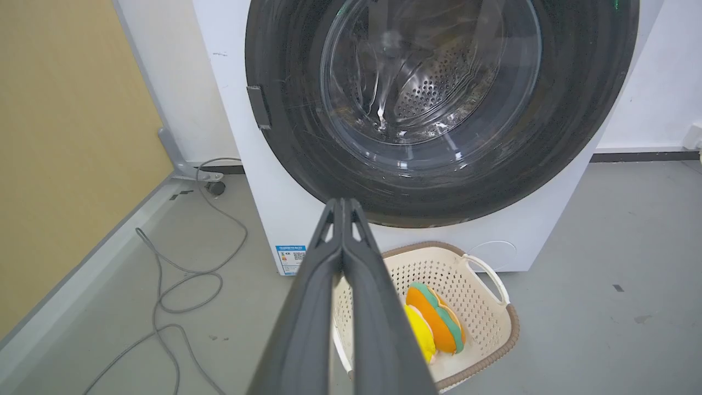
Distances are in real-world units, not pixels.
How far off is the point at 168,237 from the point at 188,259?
15.4 centimetres

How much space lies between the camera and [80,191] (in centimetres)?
70.3

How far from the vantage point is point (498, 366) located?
1.669 feet

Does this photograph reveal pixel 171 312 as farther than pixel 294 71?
Yes

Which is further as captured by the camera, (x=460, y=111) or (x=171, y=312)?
(x=171, y=312)

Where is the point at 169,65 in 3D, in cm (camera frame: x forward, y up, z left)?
(89.6, 42.9, 61.3)

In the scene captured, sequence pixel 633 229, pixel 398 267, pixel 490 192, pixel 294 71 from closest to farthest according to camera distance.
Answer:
pixel 294 71 < pixel 490 192 < pixel 398 267 < pixel 633 229

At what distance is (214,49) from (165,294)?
65.4cm

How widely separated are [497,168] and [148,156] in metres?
1.081

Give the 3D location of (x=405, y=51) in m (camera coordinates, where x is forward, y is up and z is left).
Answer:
(0.398, 0.207, -0.084)

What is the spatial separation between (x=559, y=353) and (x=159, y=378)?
2.691ft

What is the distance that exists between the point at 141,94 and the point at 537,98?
1.119 metres

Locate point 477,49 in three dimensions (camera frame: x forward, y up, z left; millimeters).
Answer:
(386, 207, -188)

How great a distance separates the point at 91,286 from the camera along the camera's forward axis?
735 millimetres

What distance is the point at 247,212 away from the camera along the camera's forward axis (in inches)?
37.49

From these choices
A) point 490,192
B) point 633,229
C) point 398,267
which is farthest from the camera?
point 633,229

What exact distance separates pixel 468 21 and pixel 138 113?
40.01 inches

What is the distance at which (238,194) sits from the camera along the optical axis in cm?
104.8

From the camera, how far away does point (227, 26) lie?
0.345 meters

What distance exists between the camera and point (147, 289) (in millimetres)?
715

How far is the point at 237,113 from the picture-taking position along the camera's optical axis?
417 millimetres

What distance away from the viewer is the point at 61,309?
0.653m

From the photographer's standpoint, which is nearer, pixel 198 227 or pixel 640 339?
pixel 640 339
